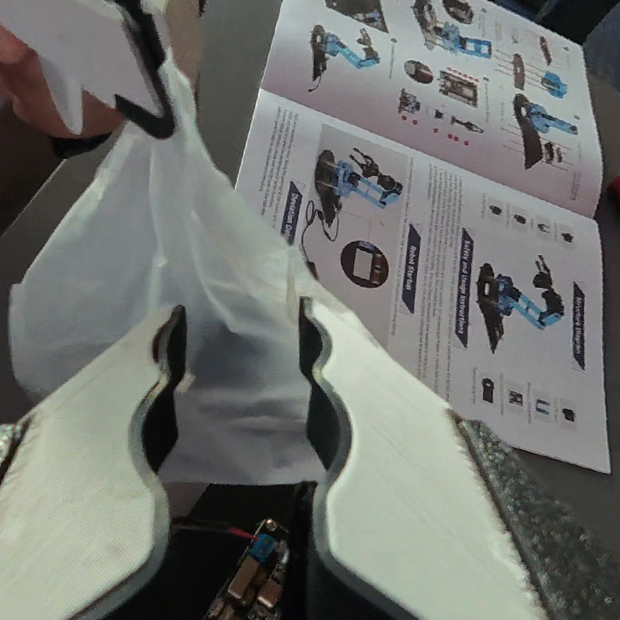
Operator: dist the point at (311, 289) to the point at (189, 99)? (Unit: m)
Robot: 0.056
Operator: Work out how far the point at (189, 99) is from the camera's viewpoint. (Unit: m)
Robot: 0.144
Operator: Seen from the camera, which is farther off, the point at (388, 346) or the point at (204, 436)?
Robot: point at (388, 346)
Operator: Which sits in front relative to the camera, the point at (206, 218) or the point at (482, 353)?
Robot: point at (206, 218)
